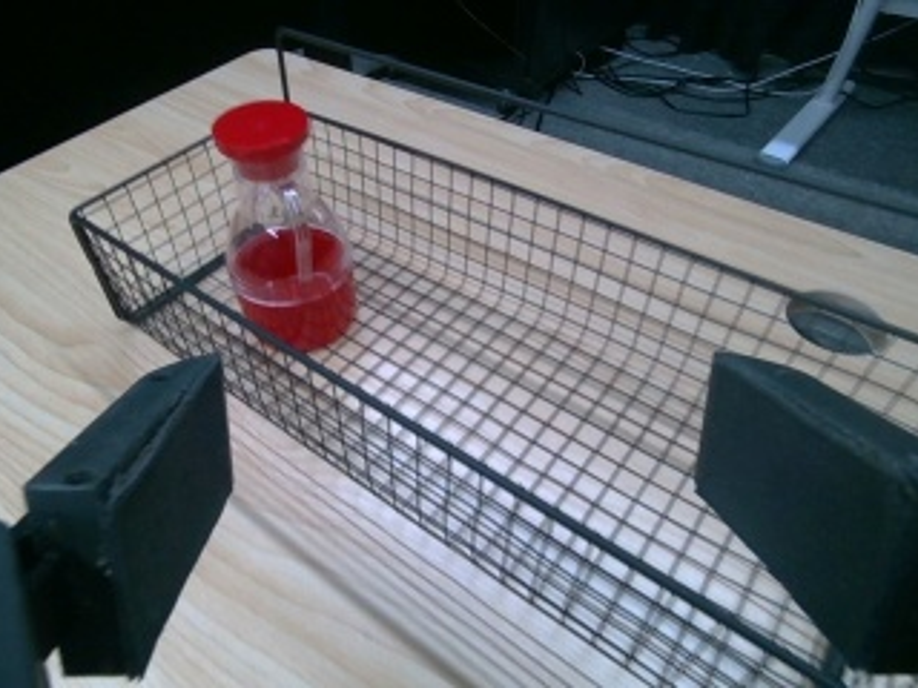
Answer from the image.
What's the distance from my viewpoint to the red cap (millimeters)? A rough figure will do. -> 269 millimetres
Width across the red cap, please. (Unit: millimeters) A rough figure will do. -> 38 millimetres
